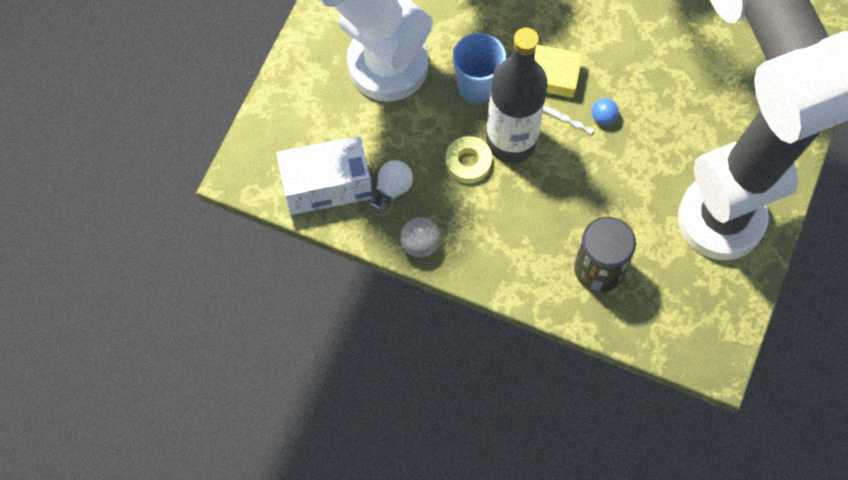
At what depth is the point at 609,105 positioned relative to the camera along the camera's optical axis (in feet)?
6.42

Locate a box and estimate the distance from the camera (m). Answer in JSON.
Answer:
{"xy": [325, 175], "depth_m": 1.877}

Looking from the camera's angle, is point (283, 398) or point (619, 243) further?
point (283, 398)

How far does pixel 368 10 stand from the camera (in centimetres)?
173.1

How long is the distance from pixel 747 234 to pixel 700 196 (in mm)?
85

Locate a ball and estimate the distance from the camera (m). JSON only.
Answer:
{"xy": [605, 111], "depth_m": 1.954}

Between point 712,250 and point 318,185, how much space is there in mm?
563

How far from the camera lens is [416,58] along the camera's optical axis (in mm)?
1988

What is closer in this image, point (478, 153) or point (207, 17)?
point (478, 153)

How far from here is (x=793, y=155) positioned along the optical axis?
1606 mm

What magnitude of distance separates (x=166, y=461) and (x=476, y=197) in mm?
1098

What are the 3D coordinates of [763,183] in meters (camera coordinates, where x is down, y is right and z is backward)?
(-0.072, 0.433, -1.700)

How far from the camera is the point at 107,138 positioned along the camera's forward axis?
297.2 centimetres

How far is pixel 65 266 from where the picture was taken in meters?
2.86

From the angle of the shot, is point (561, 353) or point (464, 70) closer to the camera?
point (464, 70)

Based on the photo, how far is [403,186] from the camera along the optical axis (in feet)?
6.27

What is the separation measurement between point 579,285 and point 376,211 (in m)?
0.31

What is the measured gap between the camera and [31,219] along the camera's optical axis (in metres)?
2.90

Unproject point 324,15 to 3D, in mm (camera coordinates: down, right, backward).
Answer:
(-346, -153, -2055)
